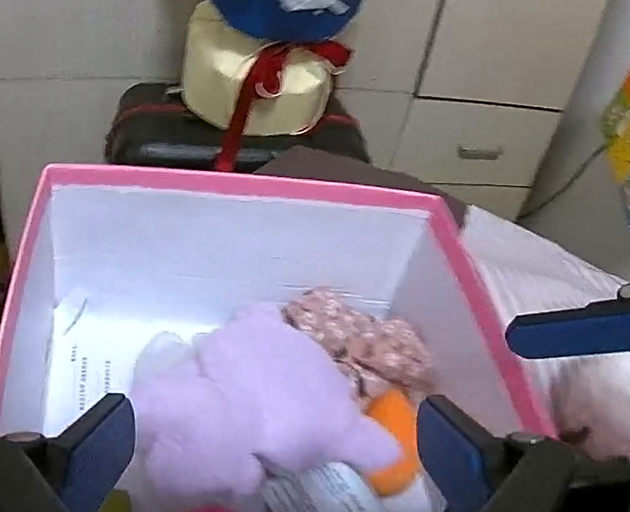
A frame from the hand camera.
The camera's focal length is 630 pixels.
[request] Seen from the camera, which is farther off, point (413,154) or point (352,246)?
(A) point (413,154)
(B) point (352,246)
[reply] (A) point (413,154)
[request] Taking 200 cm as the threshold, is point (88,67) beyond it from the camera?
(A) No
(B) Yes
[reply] (A) No
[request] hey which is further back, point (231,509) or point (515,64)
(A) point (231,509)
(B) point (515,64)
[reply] (B) point (515,64)
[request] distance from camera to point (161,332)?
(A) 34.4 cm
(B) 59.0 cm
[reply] (A) 34.4 cm
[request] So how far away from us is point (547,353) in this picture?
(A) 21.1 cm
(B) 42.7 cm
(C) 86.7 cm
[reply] (A) 21.1 cm
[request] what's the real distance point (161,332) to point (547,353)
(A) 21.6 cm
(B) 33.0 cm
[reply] (A) 21.6 cm
